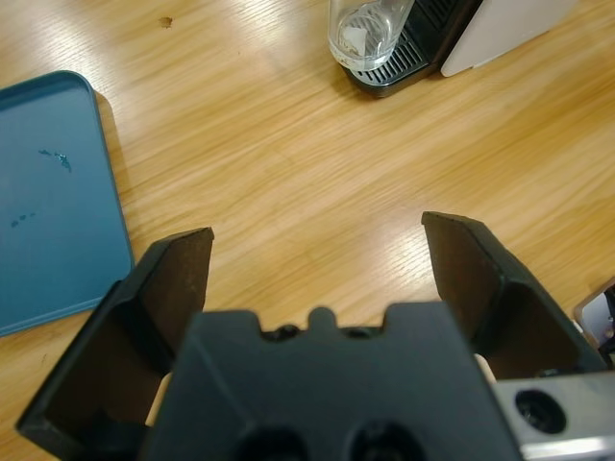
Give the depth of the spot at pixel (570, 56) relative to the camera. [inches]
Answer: 12.7
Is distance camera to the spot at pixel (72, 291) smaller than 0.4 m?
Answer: yes
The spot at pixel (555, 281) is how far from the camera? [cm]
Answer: 28.6
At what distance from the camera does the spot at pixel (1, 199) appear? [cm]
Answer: 26.5
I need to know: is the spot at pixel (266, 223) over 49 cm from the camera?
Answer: no
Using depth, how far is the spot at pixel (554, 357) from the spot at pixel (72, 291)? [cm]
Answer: 33.7
